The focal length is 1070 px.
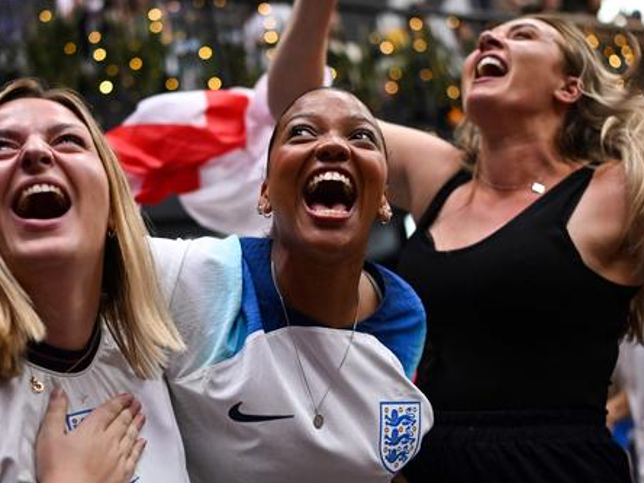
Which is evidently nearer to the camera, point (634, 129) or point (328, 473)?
point (328, 473)

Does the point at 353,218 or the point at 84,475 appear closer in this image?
the point at 84,475

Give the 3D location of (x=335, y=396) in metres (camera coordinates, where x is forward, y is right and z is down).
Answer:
(2.02, 0.03, 0.29)

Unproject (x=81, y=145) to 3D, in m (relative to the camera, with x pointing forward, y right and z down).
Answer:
(2.05, -0.46, -0.18)

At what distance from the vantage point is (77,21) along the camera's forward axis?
21.6 feet

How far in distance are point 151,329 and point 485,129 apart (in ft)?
3.79

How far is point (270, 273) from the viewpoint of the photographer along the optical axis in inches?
84.3

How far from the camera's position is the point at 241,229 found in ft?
12.5

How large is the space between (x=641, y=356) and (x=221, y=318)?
295 cm

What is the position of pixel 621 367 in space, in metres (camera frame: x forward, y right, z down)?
(4.73, 1.30, 0.55)

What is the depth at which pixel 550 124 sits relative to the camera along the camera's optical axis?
2.75 meters

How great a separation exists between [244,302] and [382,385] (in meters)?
0.31

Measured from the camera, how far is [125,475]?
1753 mm

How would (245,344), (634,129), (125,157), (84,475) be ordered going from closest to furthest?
1. (84,475)
2. (245,344)
3. (634,129)
4. (125,157)

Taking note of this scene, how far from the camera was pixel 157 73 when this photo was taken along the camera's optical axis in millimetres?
6826

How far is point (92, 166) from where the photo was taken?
2004mm

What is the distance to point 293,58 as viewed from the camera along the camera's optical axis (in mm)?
2690

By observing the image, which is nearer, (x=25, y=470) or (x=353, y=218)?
(x=25, y=470)

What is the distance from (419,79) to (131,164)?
13.1ft

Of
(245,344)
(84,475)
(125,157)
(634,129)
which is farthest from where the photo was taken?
(125,157)

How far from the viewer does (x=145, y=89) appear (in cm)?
677

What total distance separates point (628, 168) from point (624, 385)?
2.58 m

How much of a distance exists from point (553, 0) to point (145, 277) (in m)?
0.92
